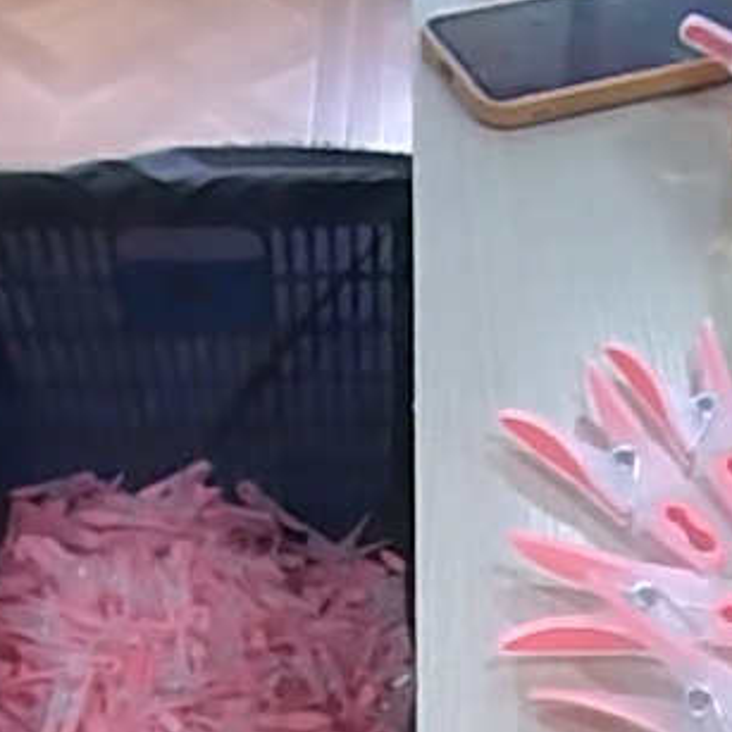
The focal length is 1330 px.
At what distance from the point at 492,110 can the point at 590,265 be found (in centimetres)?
9.5

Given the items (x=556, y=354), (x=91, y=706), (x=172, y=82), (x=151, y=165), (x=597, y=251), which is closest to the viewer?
(x=556, y=354)

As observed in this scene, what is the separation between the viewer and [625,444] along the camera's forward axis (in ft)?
1.231

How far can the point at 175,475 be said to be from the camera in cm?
126.4

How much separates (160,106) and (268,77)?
156mm

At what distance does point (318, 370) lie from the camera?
48.14 inches

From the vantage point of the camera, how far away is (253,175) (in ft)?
3.592

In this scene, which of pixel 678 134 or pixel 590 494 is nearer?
pixel 590 494

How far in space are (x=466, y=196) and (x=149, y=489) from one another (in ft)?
2.676

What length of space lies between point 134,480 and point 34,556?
19.6cm

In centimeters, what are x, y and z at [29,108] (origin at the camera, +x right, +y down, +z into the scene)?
(-45.9, -35.0, 192.0)

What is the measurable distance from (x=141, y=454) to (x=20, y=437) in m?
0.110

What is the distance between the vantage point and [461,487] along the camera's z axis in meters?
0.384

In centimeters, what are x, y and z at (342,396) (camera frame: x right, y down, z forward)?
(-2.2, 2.9, 124.6)

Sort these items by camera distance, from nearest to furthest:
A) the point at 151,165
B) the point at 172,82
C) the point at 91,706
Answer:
the point at 91,706 → the point at 151,165 → the point at 172,82

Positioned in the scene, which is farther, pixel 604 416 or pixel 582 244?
pixel 582 244

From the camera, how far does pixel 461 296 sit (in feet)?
1.479

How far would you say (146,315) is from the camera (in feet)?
3.869

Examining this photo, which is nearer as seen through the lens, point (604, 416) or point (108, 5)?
point (604, 416)

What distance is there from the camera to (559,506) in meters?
0.374

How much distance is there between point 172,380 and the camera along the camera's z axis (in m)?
1.218

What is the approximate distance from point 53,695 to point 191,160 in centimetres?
43.8

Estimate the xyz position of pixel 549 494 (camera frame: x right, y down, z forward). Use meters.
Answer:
(0.052, 0.037, 0.378)
